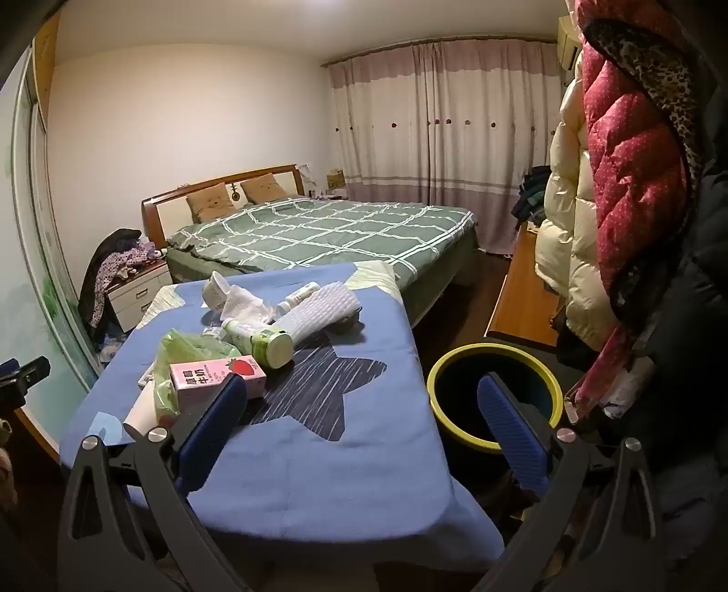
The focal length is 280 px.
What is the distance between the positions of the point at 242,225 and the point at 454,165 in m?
2.27

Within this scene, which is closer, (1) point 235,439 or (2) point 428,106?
(1) point 235,439

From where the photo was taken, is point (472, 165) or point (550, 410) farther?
point (472, 165)

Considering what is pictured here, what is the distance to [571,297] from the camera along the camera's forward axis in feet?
1.15

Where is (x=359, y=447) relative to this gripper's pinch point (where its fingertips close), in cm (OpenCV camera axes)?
(-0.3, 12.8, 14.8)

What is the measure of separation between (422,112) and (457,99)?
1.514ft

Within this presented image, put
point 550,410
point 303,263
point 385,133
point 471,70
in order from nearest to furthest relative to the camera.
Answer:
point 550,410
point 303,263
point 471,70
point 385,133

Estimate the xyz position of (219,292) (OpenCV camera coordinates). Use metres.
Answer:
(-0.285, -0.011, 0.512)

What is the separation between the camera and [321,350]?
1.409 feet

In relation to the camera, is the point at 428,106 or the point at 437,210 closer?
the point at 437,210

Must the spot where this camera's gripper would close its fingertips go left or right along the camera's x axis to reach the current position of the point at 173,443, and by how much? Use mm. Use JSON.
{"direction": "left", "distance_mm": 58}

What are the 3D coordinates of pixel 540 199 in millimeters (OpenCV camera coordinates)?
(1477, -807, 1855)

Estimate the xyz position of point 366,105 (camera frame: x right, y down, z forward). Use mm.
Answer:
(59, -2424, 2937)

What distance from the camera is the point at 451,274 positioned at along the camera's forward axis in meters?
1.79

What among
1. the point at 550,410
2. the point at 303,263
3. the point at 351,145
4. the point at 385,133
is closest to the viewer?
the point at 550,410

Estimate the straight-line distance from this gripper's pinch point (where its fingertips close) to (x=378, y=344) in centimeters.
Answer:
31.4

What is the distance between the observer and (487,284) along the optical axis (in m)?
2.40

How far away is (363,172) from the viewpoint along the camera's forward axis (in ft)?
11.06

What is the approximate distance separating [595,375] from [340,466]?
365 mm

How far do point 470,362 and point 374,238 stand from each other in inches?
45.69

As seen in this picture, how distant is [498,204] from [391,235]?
1.74 meters

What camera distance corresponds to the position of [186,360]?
1.042ft

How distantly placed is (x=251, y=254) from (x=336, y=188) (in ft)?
8.42

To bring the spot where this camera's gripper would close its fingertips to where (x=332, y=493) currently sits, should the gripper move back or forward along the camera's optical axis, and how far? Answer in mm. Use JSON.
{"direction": "forward", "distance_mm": 98}

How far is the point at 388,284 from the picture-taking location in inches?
24.05

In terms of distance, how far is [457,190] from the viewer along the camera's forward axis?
280.7 cm

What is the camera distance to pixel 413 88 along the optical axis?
2.53 metres
